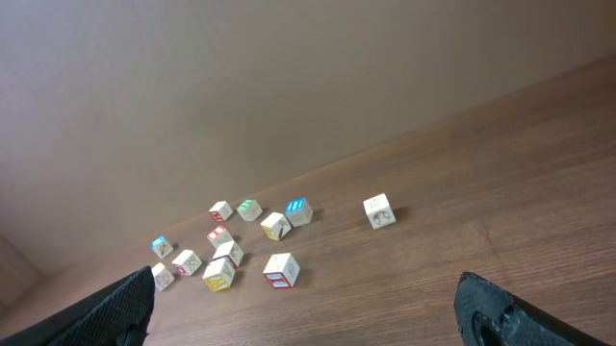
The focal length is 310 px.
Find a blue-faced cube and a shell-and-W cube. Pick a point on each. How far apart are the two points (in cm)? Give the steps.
Blue-faced cube: pixel (298, 211), depth ≈ 47.3 cm
Shell-and-W cube: pixel (274, 225), depth ≈ 47.1 cm
Offset in the image plane ≈ 4.1 cm
Depth offset = 47.3 - 47.1 = 0.2 cm
Straight-line distance = √(offset in the image plane² + depth offset²) = √(4.1² + 0.2²) = 4.1 cm
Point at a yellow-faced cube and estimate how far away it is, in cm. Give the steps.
Pixel: (218, 274)
Edges: (205, 282), (232, 268)
Size in the image = √((232 - 205)² + (282 - 268)²) = 30 px
Real size ≈ 4.1 cm
Depth = focal length · real size / size in the image = 310 · 4.1 / 30 = 42.4 cm
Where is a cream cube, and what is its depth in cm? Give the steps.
Pixel: (281, 273)
Edges: (274, 287), (290, 255)
Size in the image = √((290 - 274)² + (287 - 255)²) = 36 px
Real size ≈ 4.5 cm
Depth = focal length · real size / size in the image = 310 · 4.5 / 36 = 38.8 cm
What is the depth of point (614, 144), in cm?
33.4
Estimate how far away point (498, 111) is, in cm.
50.9
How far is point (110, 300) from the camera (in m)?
0.07
